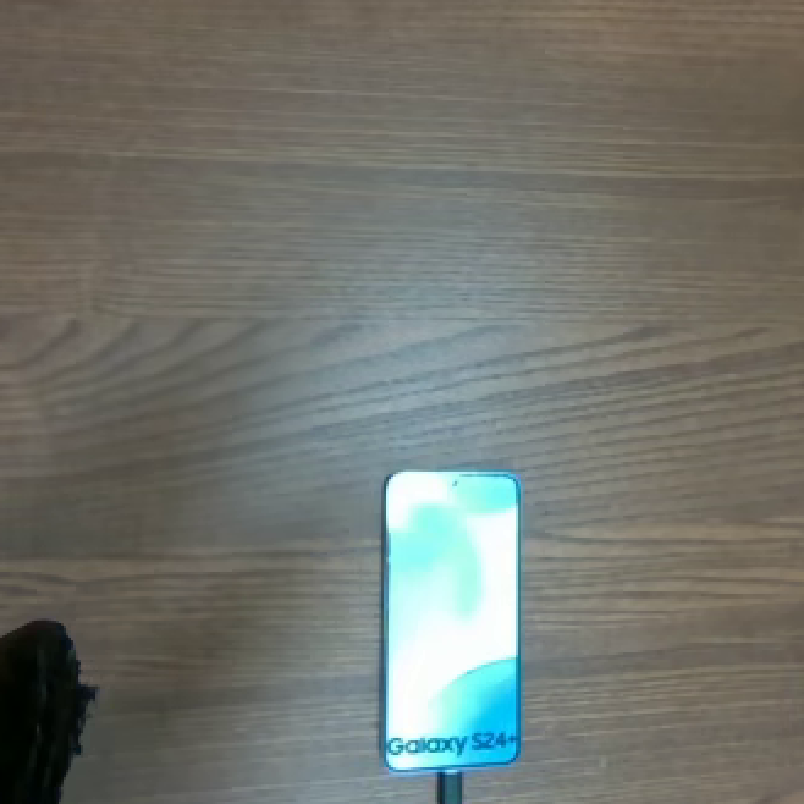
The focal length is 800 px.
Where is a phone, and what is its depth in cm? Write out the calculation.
Position in the image: (453, 509)
Edges: (450, 472), (450, 768)
Apparent size = 768 - 472 = 296 px
Real size ~ 15.7 cm
Depth = focal length * real size / apparent size = 800 * 15.7 / 296 = 42.4 cm
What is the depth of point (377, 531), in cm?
43.5
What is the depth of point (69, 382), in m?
0.41
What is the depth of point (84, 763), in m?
0.39
